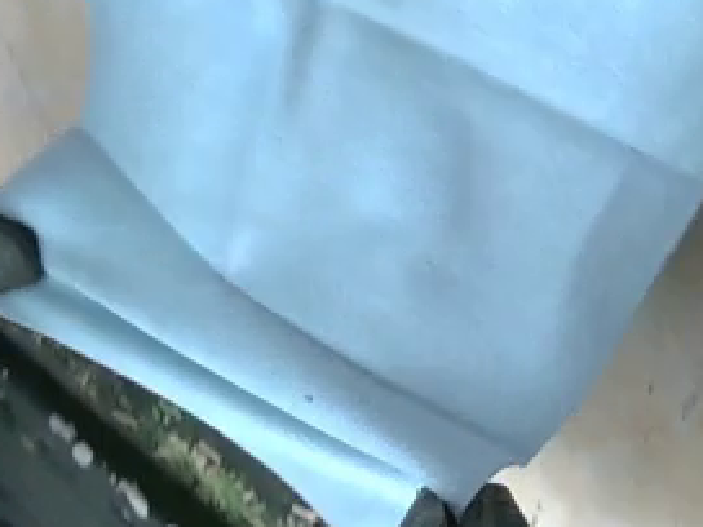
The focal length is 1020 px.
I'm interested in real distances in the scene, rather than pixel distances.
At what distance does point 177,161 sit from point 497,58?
0.066 meters

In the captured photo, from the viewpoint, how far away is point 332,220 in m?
0.169

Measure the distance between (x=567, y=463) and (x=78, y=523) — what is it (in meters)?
0.215

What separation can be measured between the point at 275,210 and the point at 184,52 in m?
0.033

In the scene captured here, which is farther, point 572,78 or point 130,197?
point 130,197

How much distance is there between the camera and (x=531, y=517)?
186mm

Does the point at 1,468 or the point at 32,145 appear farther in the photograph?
the point at 1,468

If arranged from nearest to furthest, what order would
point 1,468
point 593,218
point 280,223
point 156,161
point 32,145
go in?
point 593,218, point 280,223, point 156,161, point 32,145, point 1,468

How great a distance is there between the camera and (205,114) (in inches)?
7.28

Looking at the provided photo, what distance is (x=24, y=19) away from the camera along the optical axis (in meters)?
0.319

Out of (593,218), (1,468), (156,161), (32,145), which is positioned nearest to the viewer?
(593,218)

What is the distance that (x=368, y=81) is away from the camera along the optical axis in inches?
6.48

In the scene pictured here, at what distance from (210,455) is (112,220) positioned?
0.394 feet

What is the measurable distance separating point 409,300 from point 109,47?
8.2 cm

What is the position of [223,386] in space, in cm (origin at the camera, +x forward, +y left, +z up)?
(17.7, 2.1, -2.1)

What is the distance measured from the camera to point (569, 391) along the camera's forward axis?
0.150m

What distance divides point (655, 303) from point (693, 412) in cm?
1.9

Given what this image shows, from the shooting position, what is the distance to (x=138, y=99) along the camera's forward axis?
0.648 feet

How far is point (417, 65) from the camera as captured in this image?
160 mm

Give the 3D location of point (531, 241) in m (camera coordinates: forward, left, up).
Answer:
(0.151, -0.027, 0.003)

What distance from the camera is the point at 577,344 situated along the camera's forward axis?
148 millimetres

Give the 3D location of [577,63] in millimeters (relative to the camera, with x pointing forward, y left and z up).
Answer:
(147, -33, 29)

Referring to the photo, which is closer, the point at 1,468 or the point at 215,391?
the point at 215,391
